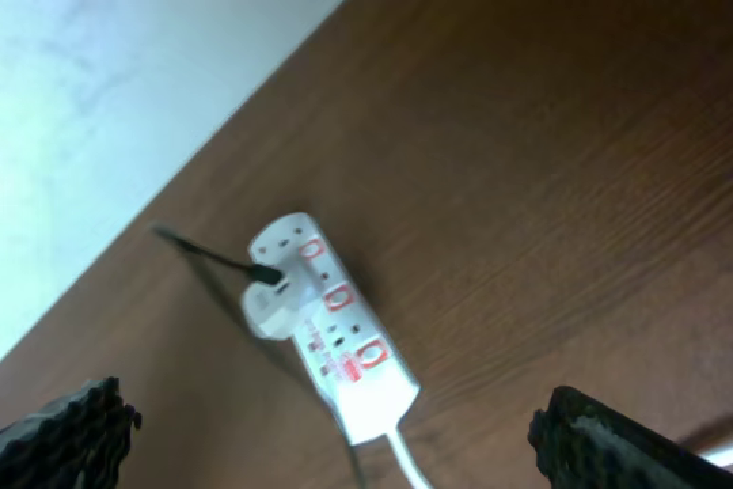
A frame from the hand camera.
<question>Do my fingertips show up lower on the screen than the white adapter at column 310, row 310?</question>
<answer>yes</answer>
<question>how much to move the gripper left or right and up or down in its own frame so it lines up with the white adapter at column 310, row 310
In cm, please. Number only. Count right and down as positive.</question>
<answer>(-2.4, 12.9)</answer>
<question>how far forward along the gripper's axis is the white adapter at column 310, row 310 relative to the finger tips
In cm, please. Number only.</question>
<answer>23.3</answer>
